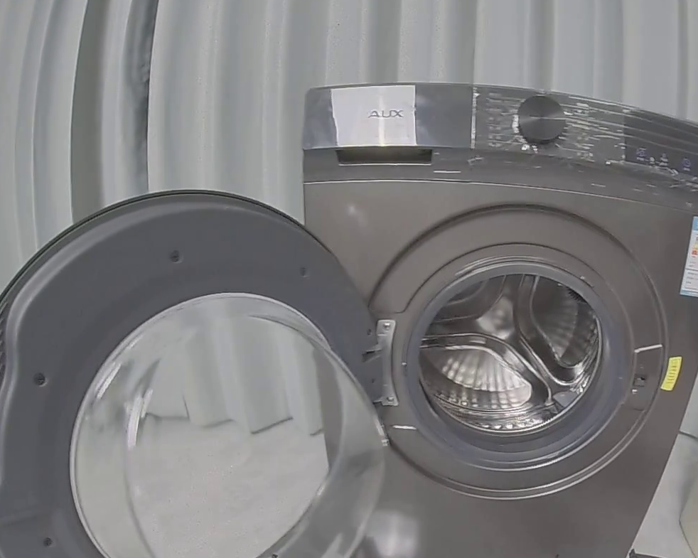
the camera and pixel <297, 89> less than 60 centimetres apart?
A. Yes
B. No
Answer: B
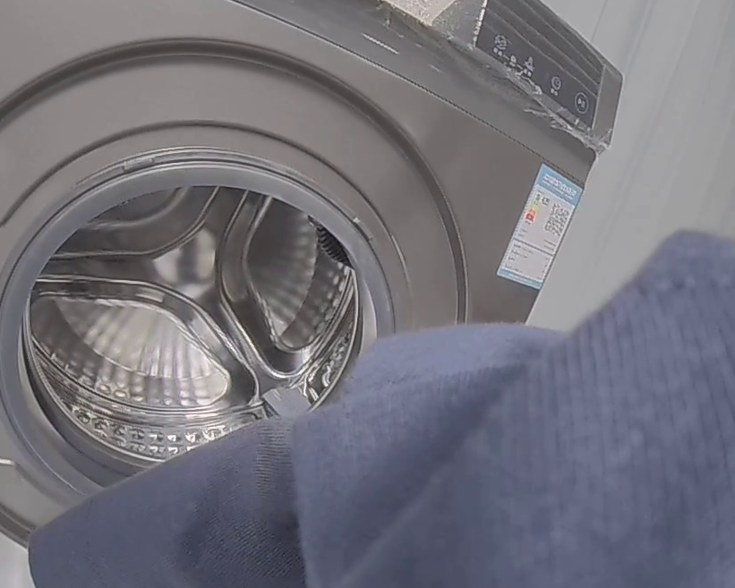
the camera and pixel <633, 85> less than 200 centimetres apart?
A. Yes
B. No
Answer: A
